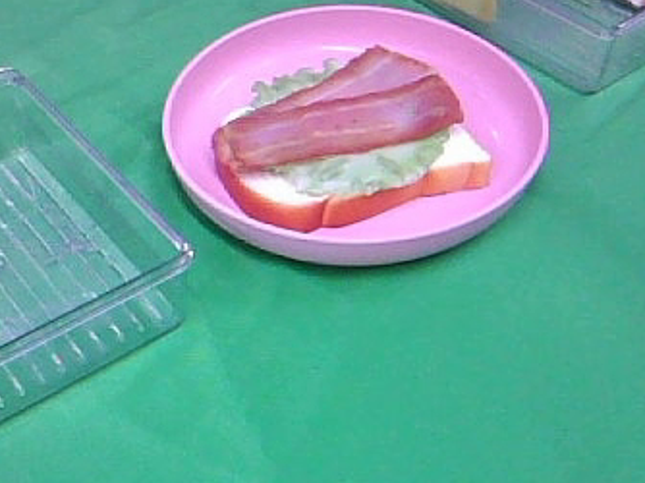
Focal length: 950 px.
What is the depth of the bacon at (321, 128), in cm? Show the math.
Actual size ≈ 13.6 cm
Opposite edges: (218, 152), (457, 98)
Size in the image = sqrt((457 - 218)^2 + (152 - 98)^2) = 245 px
Distance from the camera = focal length * actual size / size in the image = 950 * 13.6 / 245 = 52.7 cm
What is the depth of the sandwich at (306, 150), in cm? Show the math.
Actual size ≈ 13.8 cm
Opposite edges: (218, 176), (460, 107)
Size in the image = sqrt((460 - 218)^2 + (176 - 107)^2) = 252 px
Distance from the camera = focal length * actual size / size in the image = 950 * 13.8 / 252 = 52.0 cm
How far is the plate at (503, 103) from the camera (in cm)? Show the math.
Actual size ≈ 20.7 cm
Opposite edges: (163, 136), (547, 136)
Size in the image = 547 - 163 = 384 px
Distance from the camera = focal length * actual size / size in the image = 950 * 20.7 / 384 = 51.2 cm
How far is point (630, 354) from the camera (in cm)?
45.1
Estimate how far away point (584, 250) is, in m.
0.496
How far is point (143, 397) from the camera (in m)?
0.445
